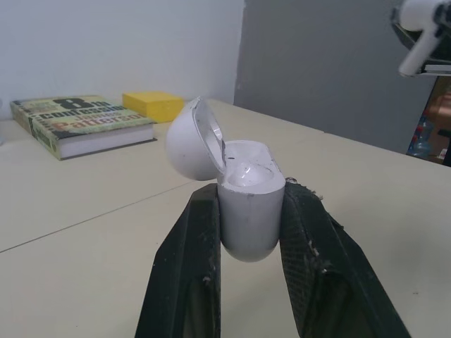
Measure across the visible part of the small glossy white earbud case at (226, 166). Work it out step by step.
True size ≈ 5.1 cm
Endpoints: (187, 105), (276, 244)
Size in the image = √((276 - 187)² + (244 - 105)²) = 165 px
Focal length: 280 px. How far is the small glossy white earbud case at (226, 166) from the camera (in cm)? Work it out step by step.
Distance from the camera = focal length · true size / size in the image = 280 · 5.1 / 165 = 8.7 cm
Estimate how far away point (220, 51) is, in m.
0.838
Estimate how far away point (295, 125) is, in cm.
70.4
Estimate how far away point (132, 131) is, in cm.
45.5
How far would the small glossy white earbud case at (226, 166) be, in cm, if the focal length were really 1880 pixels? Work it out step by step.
Distance from the camera = focal length · true size / size in the image = 1880 · 5.1 / 165 = 58.1 cm
